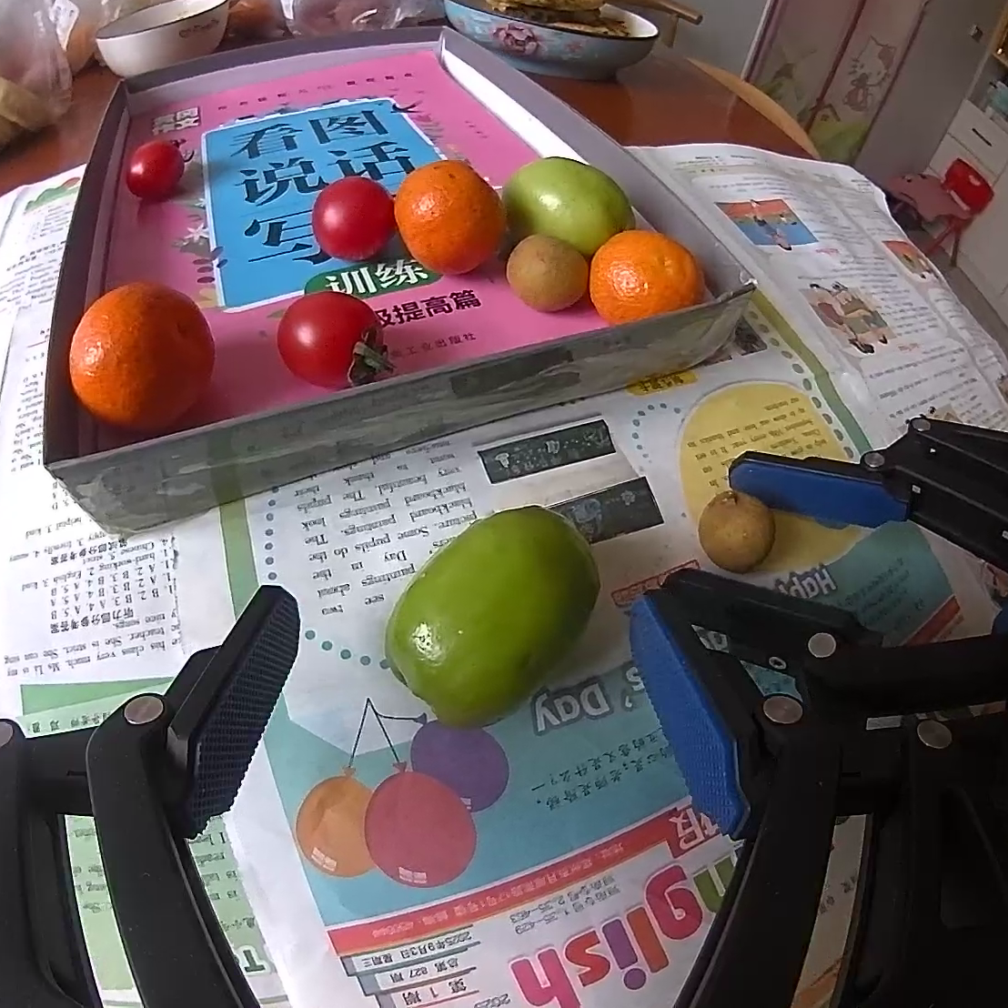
<question>Edge to edge, how wide is the small brown fruit at pixel (544,270) in millimeters? Number only.</question>
<answer>28</answer>
<question>Of the grey box and the white bowl at pixel (186,28), which lies nearer to the camera?</question>
<answer>grey box</answer>
